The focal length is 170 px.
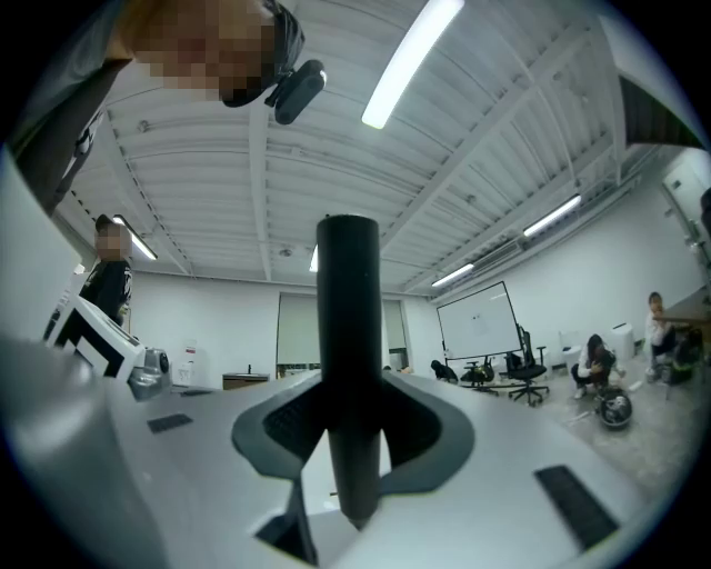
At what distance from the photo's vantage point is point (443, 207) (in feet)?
6.903

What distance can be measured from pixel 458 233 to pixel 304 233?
2.601 metres

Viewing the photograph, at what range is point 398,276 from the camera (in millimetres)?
4082

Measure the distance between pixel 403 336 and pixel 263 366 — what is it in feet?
11.514

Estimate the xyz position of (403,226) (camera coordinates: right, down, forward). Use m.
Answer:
(0.625, -0.807, 2.193)

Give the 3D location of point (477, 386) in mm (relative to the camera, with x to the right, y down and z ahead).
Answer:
(1936, 1649, 2158)

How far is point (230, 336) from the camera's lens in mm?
2767

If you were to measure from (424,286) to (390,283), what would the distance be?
1085 mm

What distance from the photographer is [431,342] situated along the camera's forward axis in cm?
450.0

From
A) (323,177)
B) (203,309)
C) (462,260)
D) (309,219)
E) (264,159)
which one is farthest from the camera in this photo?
(462,260)

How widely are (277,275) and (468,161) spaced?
371.7cm

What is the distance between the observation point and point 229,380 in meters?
2.067

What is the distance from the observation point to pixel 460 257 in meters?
3.015

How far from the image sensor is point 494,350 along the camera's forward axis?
171.6 cm

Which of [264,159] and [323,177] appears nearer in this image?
[264,159]

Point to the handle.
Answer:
(347, 368)

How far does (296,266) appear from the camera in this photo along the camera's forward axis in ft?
10.837

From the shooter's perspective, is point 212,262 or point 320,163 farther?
point 212,262
